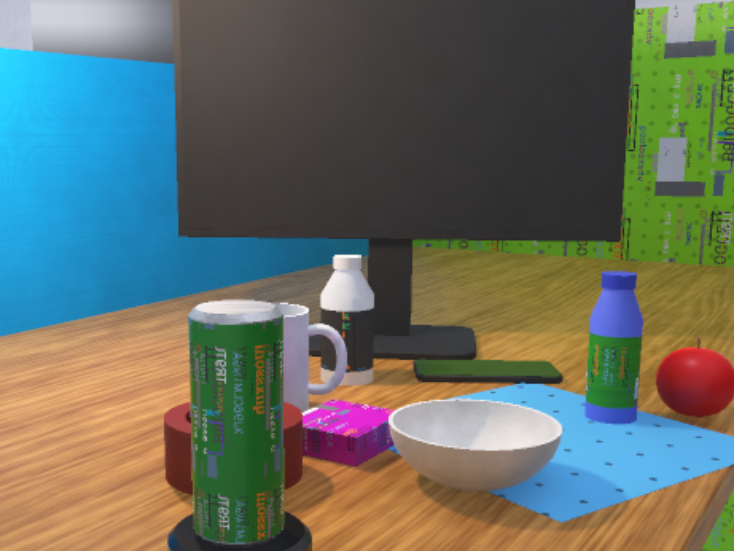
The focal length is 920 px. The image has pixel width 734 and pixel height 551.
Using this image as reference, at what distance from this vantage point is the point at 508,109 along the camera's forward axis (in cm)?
114.3

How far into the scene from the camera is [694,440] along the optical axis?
2.740 ft

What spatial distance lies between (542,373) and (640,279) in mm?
823

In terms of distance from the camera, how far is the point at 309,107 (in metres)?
1.16

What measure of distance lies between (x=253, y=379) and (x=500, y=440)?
0.33 metres

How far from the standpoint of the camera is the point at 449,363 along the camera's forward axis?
106.5cm

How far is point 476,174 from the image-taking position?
1.16 metres

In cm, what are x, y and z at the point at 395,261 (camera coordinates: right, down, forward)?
(3.6, -1.7, 119.1)

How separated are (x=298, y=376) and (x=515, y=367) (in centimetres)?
29.9

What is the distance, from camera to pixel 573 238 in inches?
45.62

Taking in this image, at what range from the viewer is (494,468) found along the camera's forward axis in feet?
2.17

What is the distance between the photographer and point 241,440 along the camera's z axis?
49.6 cm

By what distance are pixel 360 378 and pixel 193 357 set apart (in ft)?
1.67

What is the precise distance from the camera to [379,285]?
1.20 m

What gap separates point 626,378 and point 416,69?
47.4 centimetres

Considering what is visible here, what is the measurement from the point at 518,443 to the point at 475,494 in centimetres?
8.0

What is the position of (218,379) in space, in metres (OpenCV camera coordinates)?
(-0.080, 0.056, 0.492)

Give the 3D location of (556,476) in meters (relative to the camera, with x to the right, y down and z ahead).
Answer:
(0.147, 0.158, 0.735)
